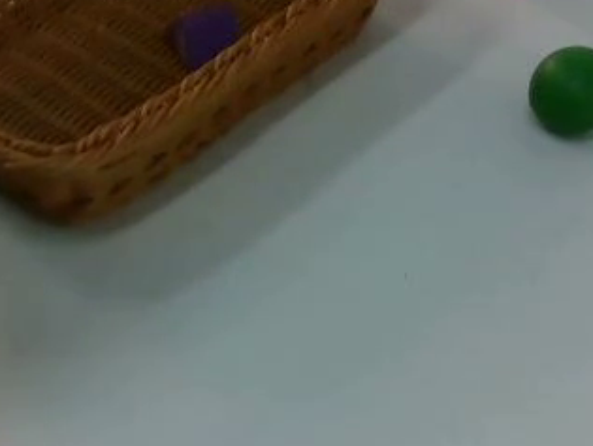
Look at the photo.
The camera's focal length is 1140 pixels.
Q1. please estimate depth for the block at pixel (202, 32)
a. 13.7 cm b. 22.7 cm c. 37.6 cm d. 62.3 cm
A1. d

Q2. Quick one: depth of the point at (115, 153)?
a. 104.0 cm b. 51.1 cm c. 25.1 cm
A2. b

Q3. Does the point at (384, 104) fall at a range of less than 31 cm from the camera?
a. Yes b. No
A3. b

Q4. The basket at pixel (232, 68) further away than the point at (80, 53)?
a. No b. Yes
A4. a

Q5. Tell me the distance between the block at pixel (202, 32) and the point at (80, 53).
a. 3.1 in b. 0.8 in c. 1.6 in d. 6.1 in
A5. a

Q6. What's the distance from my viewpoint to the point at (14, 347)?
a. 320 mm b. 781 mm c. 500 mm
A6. c

